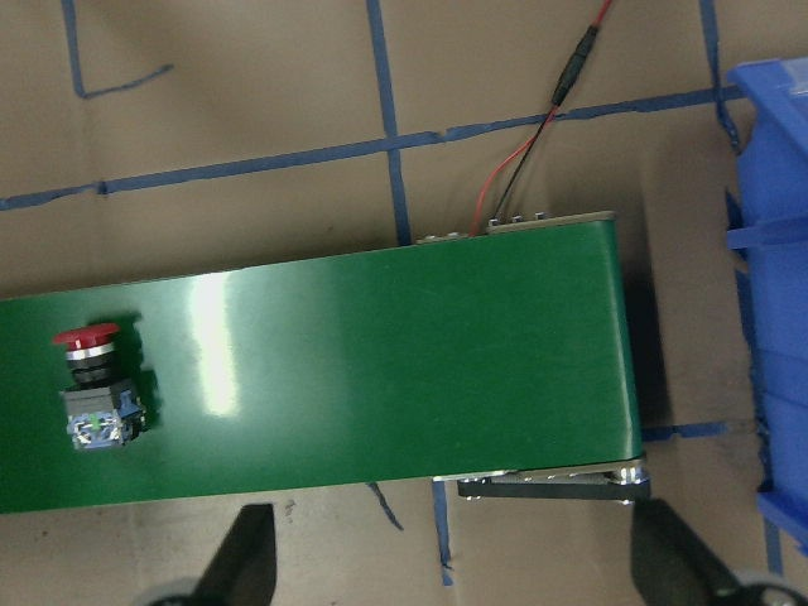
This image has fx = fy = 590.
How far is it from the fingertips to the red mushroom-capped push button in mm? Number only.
315
